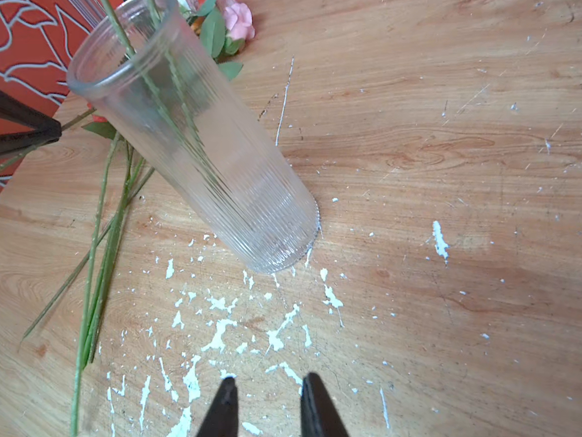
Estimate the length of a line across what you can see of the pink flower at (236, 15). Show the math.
Actual size ≈ 5.2 cm
Edges: (234, 2), (242, 39)
Apparent size = √((242 − 234)² + (39 − 2)²) = 38 px
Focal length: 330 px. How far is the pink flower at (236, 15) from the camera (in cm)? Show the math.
Depth = focal length × actual size ÷ apparent size = 330 × 5.2 ÷ 38 = 45.2 cm
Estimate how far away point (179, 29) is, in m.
0.160
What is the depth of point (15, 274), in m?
0.466
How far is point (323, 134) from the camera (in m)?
0.351
